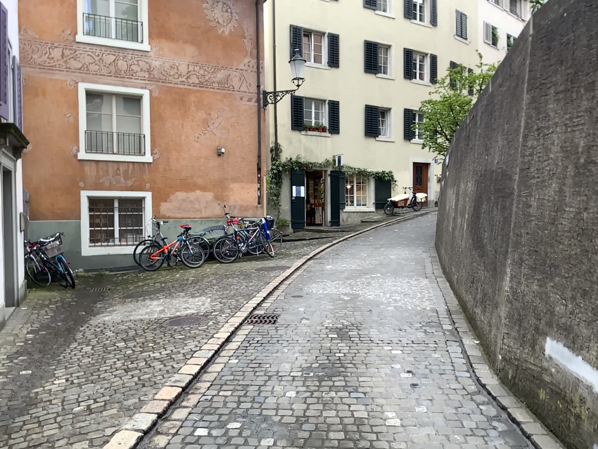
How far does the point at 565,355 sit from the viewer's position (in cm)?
287

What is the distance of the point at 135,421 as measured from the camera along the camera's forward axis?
3178mm

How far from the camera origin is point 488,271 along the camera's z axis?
14.7 ft

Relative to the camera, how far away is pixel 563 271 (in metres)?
3.03

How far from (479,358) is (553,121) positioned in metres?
2.04

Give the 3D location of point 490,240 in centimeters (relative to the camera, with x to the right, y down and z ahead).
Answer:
(178, 15, 451)

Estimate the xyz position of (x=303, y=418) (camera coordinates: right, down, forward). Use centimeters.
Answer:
(6, 126, 324)

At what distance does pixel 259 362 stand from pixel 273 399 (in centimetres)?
80

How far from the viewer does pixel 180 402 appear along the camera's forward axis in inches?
136

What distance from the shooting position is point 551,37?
3.53m

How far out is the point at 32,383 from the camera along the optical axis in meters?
3.94

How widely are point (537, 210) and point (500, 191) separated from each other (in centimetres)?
96

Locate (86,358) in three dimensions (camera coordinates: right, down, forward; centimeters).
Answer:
(-191, 122, 456)

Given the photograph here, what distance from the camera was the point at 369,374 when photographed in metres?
4.02

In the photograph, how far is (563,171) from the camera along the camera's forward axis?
3154 millimetres

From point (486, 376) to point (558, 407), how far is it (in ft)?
3.07
